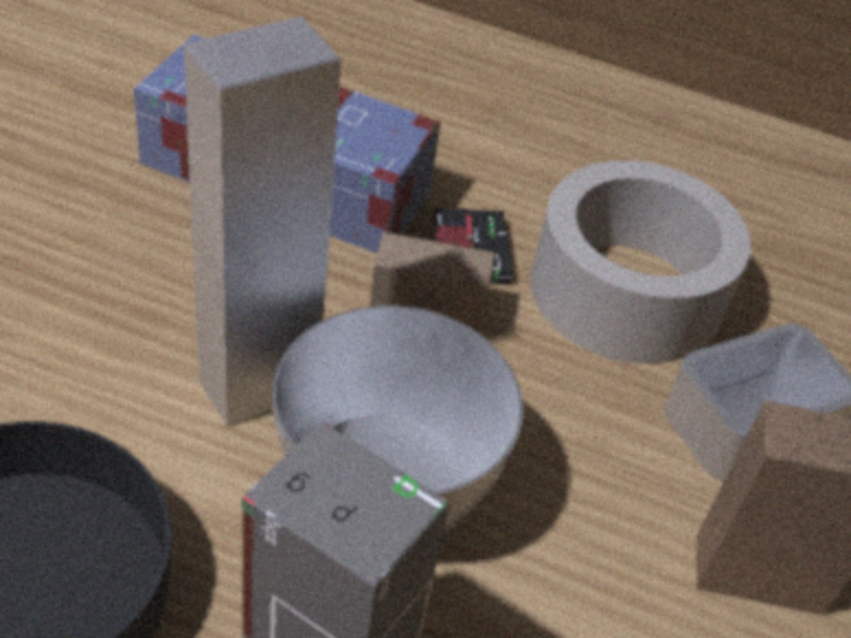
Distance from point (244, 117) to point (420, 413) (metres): 0.185
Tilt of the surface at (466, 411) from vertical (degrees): 16
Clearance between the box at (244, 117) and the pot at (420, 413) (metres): 0.009
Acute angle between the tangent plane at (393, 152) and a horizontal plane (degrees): 0
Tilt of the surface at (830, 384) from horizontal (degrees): 89
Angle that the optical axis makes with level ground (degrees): 45
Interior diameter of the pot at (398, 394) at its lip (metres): 0.102
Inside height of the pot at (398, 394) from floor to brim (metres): 0.059
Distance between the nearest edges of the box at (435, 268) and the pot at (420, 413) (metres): 0.052
